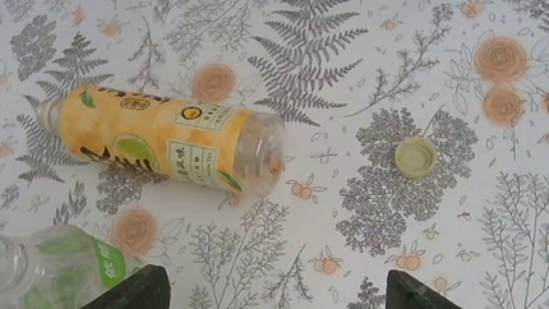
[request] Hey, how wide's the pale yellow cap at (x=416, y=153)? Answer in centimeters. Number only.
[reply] 3.1
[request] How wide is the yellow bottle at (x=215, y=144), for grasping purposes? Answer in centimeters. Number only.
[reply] 5.6
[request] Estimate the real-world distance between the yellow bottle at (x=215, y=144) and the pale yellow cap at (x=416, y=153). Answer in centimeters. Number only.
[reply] 15.4
